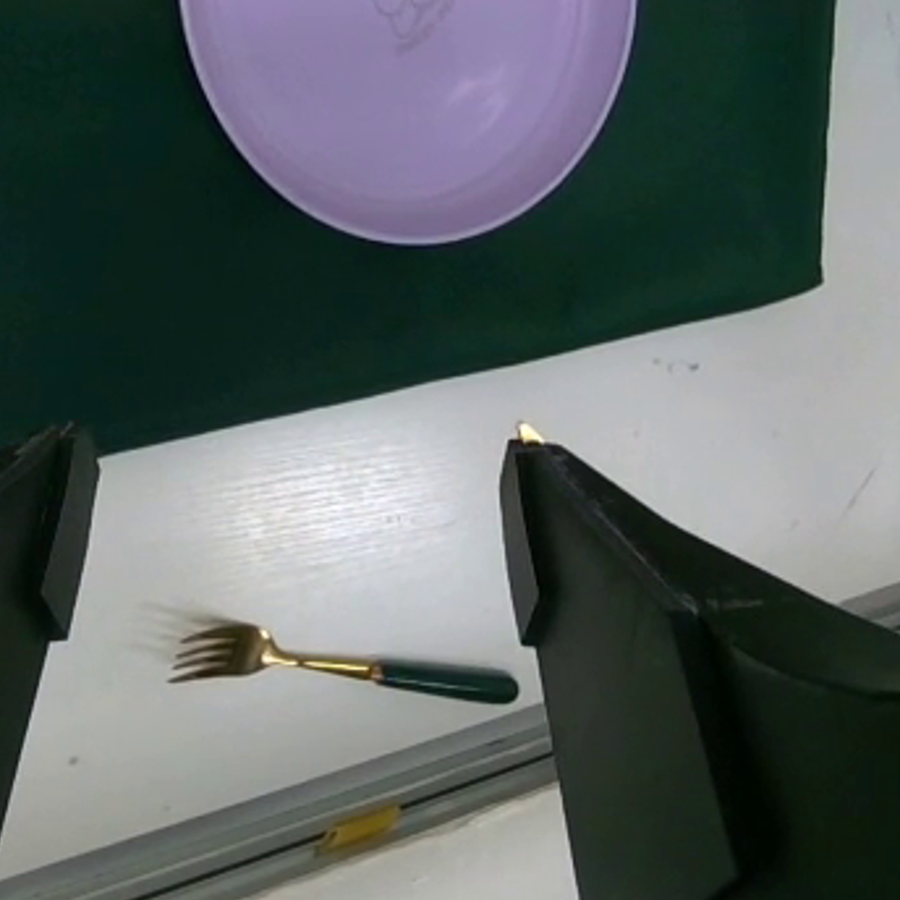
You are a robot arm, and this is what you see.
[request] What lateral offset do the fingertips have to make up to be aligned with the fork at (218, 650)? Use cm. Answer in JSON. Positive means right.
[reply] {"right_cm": -4.4}
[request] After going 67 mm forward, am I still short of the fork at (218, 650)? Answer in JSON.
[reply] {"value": true}
